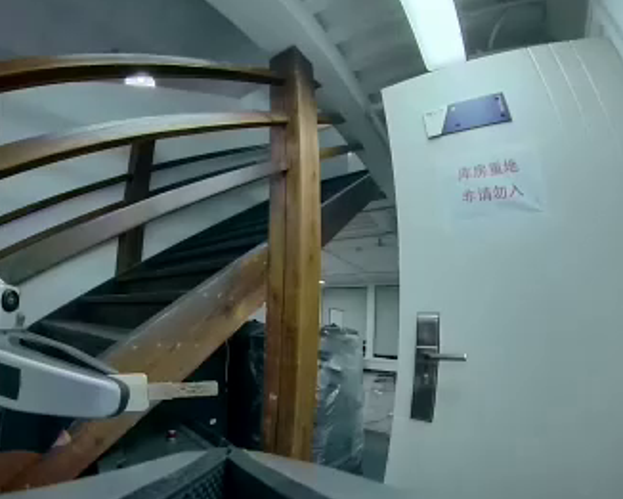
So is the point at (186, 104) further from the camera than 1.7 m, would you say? Yes
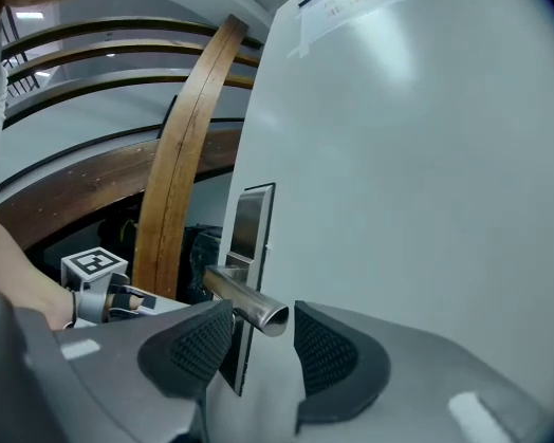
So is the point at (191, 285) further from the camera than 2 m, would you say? No
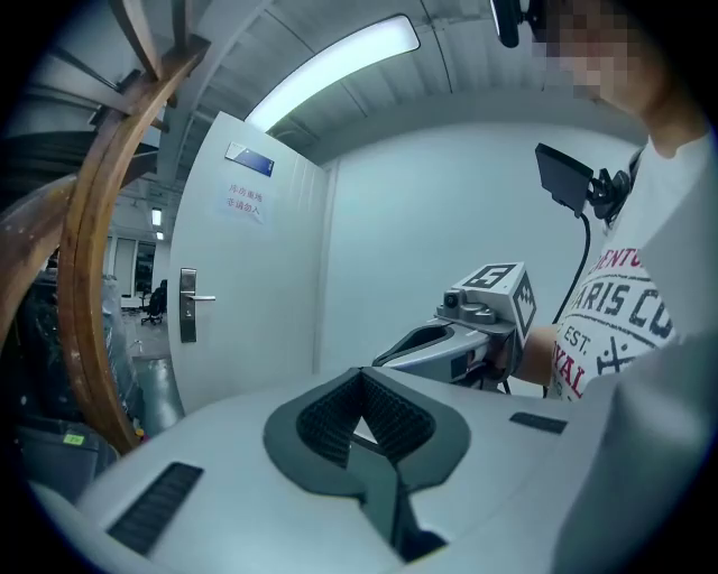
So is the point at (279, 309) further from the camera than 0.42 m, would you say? Yes
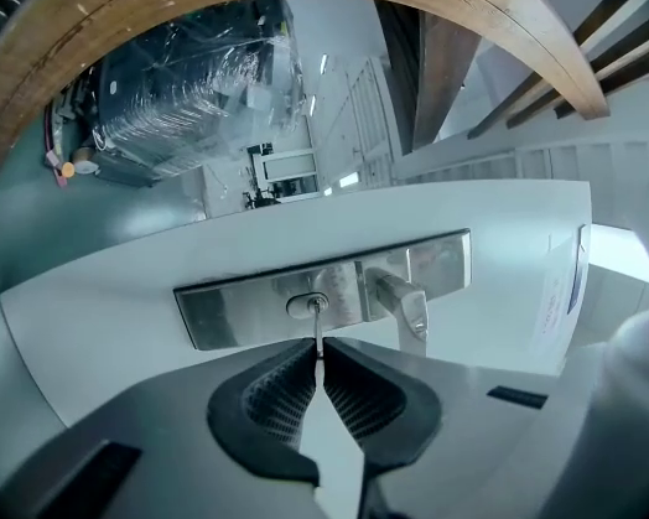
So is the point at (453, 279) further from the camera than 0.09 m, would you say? Yes
